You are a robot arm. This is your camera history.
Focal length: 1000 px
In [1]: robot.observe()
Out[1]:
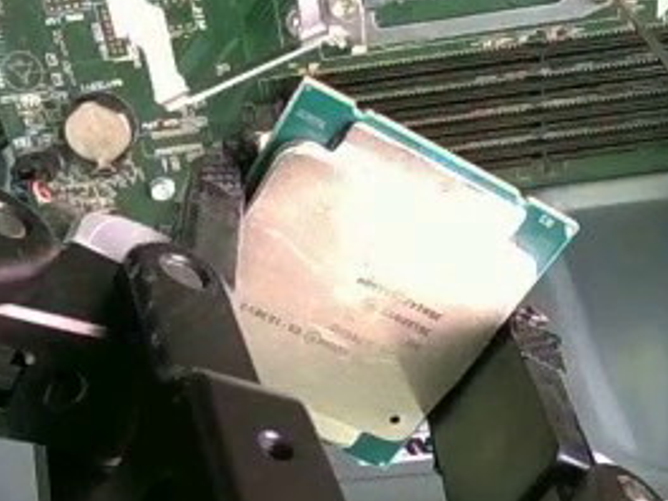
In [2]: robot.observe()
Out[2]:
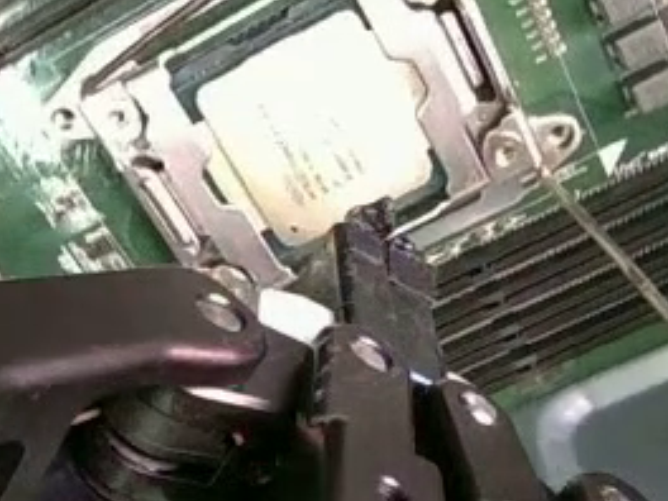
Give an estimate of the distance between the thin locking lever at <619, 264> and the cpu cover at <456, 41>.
68mm.

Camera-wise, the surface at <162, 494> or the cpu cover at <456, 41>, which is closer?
The surface at <162, 494>.

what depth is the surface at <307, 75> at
211mm.

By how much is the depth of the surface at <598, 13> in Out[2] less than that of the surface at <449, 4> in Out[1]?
78mm.

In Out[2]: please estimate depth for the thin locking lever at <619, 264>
238mm.

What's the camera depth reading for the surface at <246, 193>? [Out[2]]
223mm.

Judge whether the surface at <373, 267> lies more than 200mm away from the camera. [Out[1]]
Nope.

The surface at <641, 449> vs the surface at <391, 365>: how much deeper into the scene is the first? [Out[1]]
69mm.

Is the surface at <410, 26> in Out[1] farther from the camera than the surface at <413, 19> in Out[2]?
Yep.

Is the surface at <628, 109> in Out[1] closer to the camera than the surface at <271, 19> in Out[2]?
Nope.

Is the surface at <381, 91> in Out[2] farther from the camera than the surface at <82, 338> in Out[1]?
Yep.

